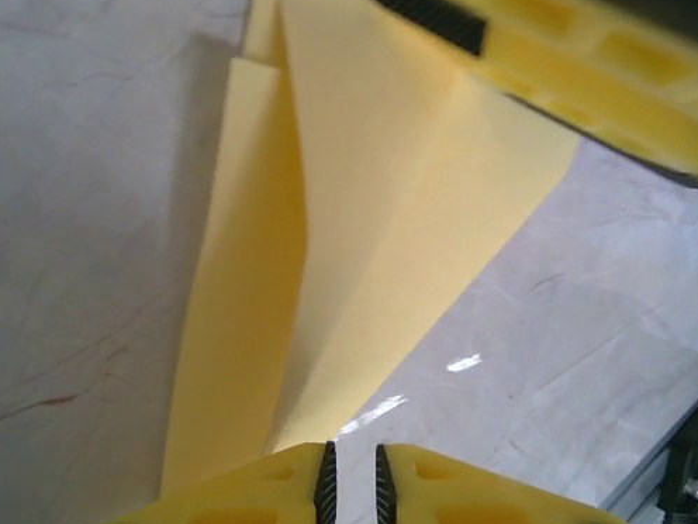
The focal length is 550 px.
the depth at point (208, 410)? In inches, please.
3.6 inches
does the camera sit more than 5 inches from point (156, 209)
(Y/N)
N
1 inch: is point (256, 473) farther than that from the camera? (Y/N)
Y
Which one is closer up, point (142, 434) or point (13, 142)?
point (13, 142)
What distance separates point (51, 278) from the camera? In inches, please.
2.7 inches
